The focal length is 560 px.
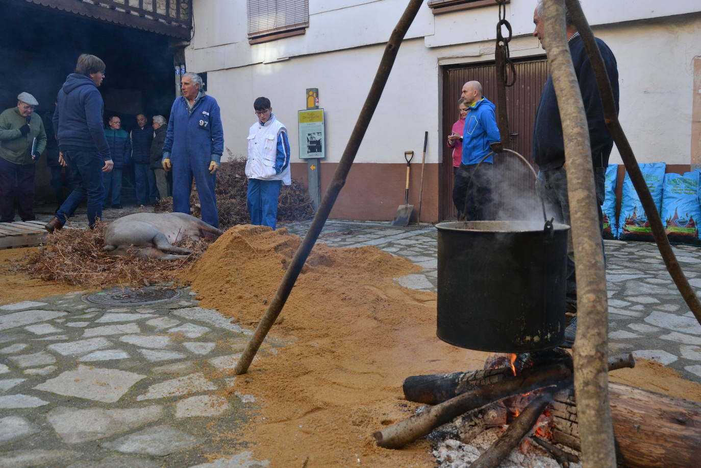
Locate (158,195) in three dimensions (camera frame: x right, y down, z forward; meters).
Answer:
(-4.83, -0.96, 14.05)

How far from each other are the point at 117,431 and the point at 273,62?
36.1 ft

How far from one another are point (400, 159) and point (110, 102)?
9642mm

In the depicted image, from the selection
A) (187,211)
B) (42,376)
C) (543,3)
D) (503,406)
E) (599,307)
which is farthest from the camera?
(187,211)

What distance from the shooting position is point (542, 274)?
2.19 metres

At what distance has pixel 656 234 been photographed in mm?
2727

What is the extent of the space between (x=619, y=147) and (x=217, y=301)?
11.9ft

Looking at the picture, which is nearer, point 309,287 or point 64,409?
point 64,409

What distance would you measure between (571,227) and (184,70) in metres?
14.2

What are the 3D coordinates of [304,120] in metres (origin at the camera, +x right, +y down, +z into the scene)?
(-0.99, -2.43, 11.98)

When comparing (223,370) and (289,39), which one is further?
(289,39)

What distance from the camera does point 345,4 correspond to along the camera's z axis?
36.4 ft

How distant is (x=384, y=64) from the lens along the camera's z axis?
9.02ft

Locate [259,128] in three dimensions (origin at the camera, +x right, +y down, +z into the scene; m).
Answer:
(-1.30, -1.50, 7.93)

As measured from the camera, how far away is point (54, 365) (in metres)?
3.48

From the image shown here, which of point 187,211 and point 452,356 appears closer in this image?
point 452,356

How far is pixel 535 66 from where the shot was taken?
30.6 feet

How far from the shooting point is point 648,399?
7.25ft

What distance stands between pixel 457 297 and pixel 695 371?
200 cm

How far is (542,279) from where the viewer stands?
2193mm

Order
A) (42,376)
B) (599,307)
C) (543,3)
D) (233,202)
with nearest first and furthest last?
(599,307) < (543,3) < (42,376) < (233,202)

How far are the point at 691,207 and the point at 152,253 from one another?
23.7 feet

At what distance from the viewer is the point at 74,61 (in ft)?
47.6
